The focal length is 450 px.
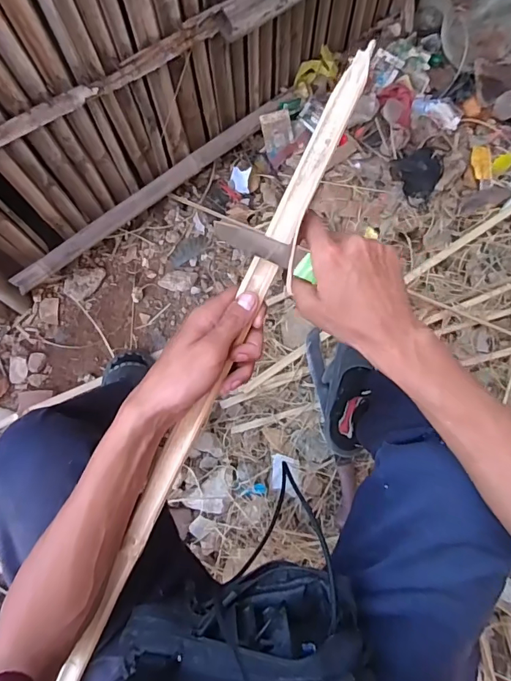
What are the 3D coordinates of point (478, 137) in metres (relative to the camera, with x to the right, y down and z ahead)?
(0.549, -0.504, 1.129)

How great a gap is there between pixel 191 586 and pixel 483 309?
2.819ft

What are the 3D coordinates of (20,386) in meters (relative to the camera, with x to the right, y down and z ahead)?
(-0.561, 0.108, 1.044)

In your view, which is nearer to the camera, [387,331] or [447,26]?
[387,331]

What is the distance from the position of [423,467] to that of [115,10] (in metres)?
0.821

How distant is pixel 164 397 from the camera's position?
0.368 meters

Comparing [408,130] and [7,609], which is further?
[408,130]

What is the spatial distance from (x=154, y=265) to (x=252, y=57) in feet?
1.754

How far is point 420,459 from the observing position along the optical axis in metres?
0.474

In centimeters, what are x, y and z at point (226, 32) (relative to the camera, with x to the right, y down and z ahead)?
(-5.6, -58.9, 83.7)

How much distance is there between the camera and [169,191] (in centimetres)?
110.2

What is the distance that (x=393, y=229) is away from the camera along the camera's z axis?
3.524 ft

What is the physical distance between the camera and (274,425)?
1.009 m

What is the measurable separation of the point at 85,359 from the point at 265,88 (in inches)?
31.79

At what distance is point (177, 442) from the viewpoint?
0.425 metres

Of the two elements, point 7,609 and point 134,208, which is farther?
point 134,208

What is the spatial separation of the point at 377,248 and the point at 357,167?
818 mm

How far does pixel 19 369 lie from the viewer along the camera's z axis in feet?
3.447

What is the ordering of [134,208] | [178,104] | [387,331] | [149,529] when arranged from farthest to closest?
[134,208] → [178,104] → [149,529] → [387,331]

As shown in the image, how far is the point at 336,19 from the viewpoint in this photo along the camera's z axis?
109.5 centimetres

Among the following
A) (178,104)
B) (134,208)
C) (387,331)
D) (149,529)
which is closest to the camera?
(387,331)

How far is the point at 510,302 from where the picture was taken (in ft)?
3.429

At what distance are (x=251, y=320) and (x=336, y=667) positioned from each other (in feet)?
0.994
